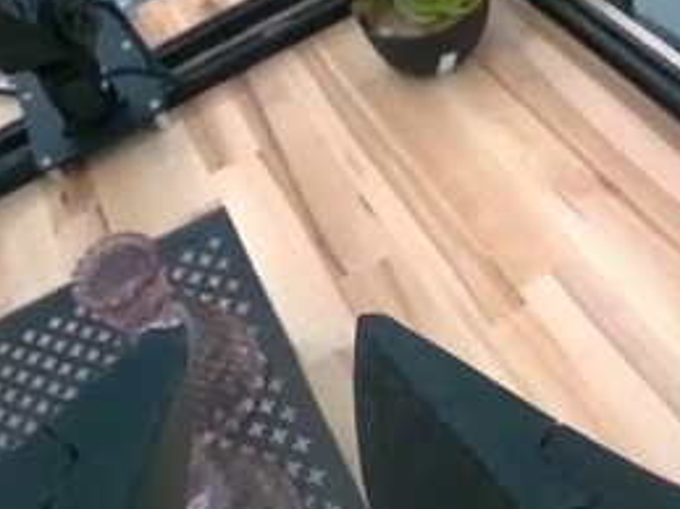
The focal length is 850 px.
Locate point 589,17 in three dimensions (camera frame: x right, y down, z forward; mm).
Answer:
(185, -180, 671)

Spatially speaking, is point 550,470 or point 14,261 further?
point 14,261

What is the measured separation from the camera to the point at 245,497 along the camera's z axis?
328 mm

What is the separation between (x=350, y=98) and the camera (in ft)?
2.295

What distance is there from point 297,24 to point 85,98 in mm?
202

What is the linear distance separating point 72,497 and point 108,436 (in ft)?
0.034

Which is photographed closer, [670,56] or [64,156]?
[670,56]

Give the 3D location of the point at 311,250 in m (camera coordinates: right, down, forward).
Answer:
(-0.023, -0.003, 0.613)

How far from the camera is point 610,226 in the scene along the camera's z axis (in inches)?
22.39

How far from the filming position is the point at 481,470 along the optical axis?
72mm

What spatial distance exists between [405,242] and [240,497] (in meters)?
0.302

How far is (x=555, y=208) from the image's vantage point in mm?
587

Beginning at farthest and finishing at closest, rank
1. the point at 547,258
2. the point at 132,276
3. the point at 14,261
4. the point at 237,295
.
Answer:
the point at 14,261 > the point at 547,258 > the point at 237,295 > the point at 132,276

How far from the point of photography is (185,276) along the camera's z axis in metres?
0.442

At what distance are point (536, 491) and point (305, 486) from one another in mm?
302

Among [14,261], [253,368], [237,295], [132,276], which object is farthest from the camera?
[14,261]

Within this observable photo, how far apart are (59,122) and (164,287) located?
46.5 centimetres

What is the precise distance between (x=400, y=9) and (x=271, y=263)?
217 mm

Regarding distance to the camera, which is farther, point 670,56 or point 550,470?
point 670,56

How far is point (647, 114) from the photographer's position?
0.615 meters

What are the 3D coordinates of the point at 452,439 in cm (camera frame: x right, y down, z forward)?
(0.9, 1.6, 7.7)

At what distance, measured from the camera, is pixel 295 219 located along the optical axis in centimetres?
63.4

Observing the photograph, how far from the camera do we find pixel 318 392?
543mm
